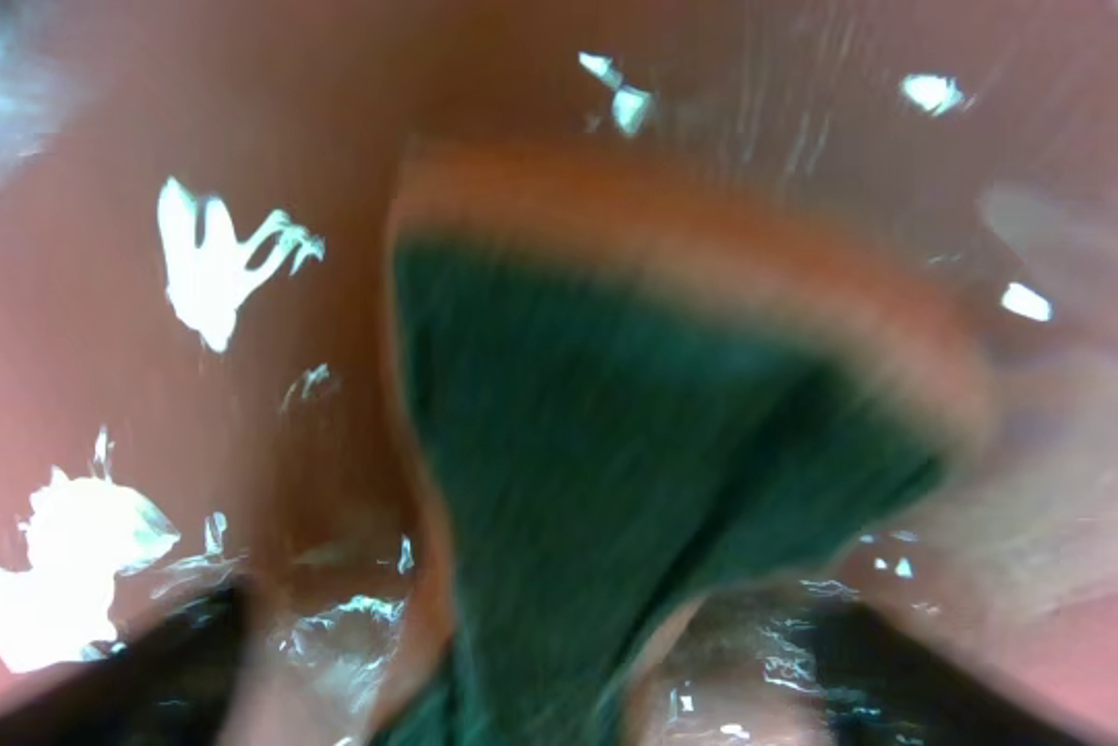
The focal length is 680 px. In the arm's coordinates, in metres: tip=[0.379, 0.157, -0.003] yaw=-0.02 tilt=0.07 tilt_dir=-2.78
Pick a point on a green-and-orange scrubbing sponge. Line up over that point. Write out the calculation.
Green-and-orange scrubbing sponge: at (655, 477)
Where the gripper would land: (526, 613)
Error right in the picture ≈ 0.015 m
Error up in the picture ≈ 0.027 m
Picture right, in the arm's axes = (cos(yaw), sin(yaw)) = (cos(-0.02), sin(-0.02)) = (1.000, -0.020)
Picture up, in the arm's axes = (-sin(yaw), cos(yaw)) = (0.020, 1.000)
Move = error right * picture right + error up * picture up = 0.015 * (1.000, -0.020) + 0.027 * (0.020, 1.000) = (0.016, 0.027) m
New position = tip + move = (0.379, 0.157) + (0.016, 0.027) = (0.395, 0.184) m
Length of the move = sqrt(0.016^2 + 0.027^2) = 0.031 m
Lined up already (within 0.02 m)? 0.031 >= 0.02, so no
